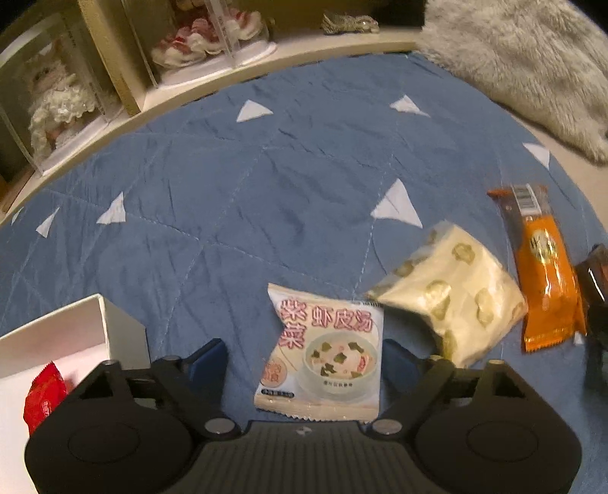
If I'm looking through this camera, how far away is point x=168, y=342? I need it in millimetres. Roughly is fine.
Roughly 150 millimeters.
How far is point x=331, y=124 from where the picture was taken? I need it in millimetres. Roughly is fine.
Roughly 217 millimeters.
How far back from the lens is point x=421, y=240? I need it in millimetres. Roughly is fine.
Roughly 167 millimeters.
